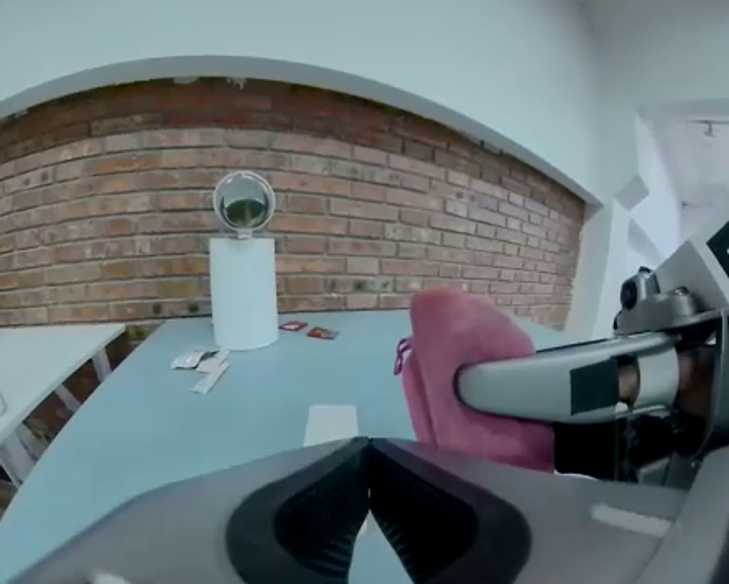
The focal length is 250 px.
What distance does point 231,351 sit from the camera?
1.455 ft

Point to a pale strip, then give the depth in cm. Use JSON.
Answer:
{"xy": [329, 423], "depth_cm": 27.1}

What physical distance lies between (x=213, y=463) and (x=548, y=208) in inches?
62.08

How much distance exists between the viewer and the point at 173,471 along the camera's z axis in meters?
0.168

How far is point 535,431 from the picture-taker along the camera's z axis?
0.101 meters

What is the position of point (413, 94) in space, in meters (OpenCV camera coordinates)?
(0.139, -0.570, 0.615)

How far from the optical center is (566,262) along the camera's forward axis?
4.154ft

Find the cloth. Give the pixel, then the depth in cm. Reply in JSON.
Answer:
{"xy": [440, 347], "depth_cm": 13.4}

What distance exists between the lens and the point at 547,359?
0.091m

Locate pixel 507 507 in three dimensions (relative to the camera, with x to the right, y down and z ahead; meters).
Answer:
(0.037, 0.055, 0.045)

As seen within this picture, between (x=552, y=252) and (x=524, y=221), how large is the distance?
0.329m

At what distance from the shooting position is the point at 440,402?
125 mm

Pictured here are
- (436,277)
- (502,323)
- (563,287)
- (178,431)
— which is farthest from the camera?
(563,287)

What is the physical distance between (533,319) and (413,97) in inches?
48.07

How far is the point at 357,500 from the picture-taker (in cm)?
8.4

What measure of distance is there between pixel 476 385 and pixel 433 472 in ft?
0.186

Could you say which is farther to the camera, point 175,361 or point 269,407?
point 175,361

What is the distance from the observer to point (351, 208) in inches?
29.47

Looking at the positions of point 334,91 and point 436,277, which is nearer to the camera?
point 334,91
